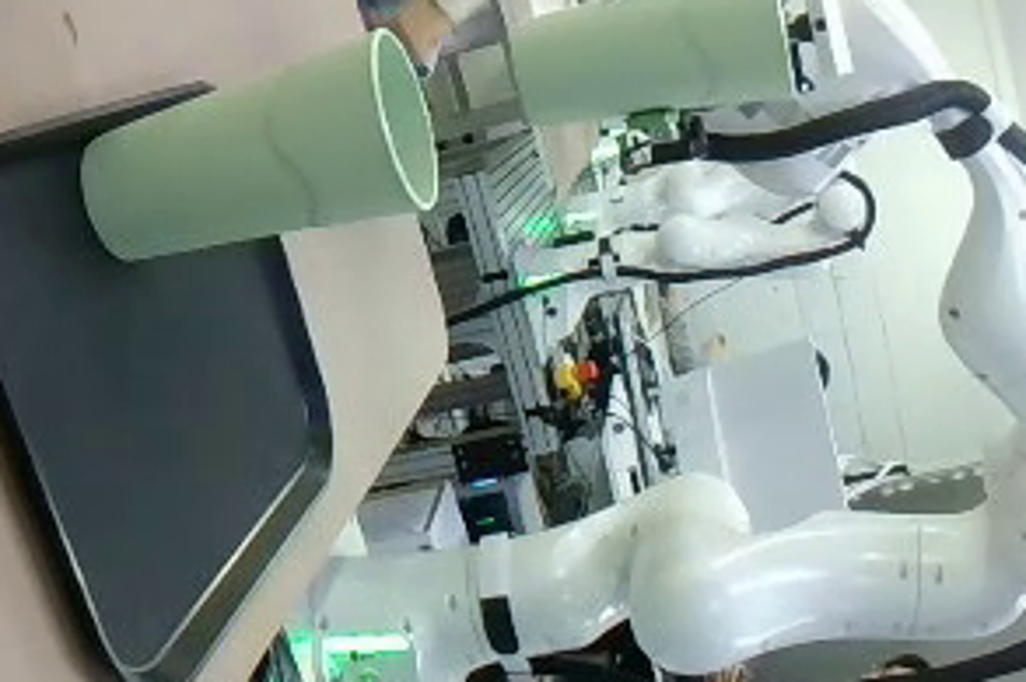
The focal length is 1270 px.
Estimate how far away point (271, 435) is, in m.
0.757
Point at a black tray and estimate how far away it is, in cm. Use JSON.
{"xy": [159, 403], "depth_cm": 63.2}
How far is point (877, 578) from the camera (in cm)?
98.9
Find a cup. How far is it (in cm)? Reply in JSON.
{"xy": [323, 141], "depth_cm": 54.9}
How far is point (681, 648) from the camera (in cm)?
100.7
